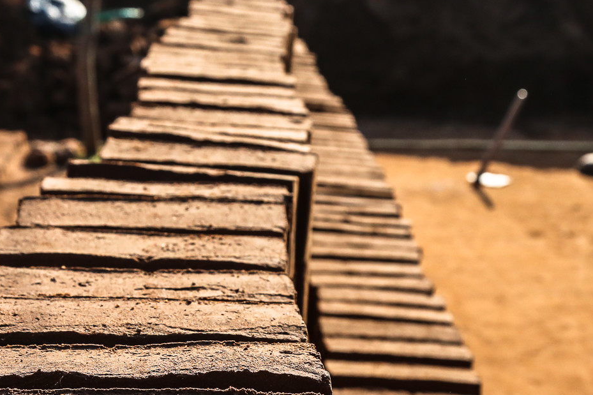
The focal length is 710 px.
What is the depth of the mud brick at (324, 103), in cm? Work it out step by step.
Edge pixels: (299, 92), (348, 111)
True size ≈ 36.8 cm
Apparent size = sqrt((348 - 299)^2 + (111 - 92)^2) = 53 px
Distance from the camera = focal length * true size / apparent size = 710 * 36.8 / 53 = 493.0 cm
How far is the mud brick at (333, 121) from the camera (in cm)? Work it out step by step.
Edge pixels: (310, 118), (355, 121)
True size ≈ 30.6 cm
Apparent size = sqrt((355 - 310)^2 + (121 - 118)^2) = 45 px
Distance from the camera = focal length * true size / apparent size = 710 * 30.6 / 45 = 482.8 cm
